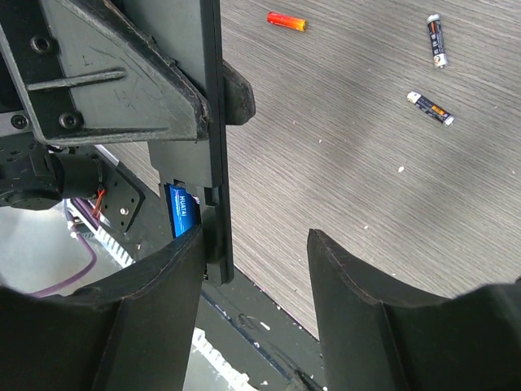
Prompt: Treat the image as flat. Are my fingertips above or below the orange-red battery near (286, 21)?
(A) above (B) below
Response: B

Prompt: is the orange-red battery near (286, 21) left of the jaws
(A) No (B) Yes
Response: A

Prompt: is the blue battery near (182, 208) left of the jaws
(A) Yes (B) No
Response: A

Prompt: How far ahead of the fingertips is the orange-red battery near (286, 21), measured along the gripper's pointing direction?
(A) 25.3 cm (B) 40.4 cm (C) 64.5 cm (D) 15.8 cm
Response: A

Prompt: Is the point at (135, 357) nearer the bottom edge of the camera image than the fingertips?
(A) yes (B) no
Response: A

